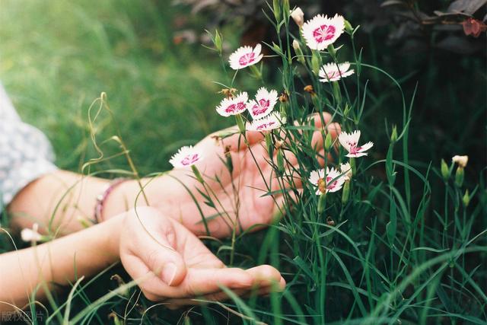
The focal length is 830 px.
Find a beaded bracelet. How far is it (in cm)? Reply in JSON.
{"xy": [104, 197], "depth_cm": 75.8}
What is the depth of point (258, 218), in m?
0.693
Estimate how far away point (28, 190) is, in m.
0.796
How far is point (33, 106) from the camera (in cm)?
103.9
